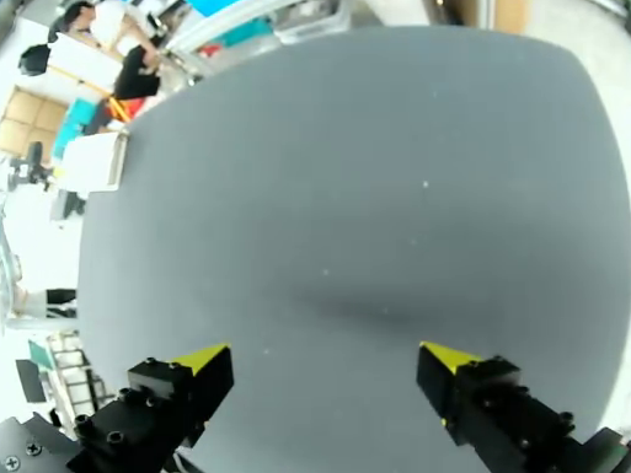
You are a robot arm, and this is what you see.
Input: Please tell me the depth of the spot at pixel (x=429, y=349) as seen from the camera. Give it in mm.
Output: 99
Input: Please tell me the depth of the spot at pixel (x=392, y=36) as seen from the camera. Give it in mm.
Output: 255
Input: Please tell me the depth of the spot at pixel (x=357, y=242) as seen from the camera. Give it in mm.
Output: 230
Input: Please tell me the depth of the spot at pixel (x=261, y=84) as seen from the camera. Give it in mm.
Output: 326
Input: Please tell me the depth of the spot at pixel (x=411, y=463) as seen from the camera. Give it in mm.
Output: 165
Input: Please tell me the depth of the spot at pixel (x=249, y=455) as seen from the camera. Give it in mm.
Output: 234
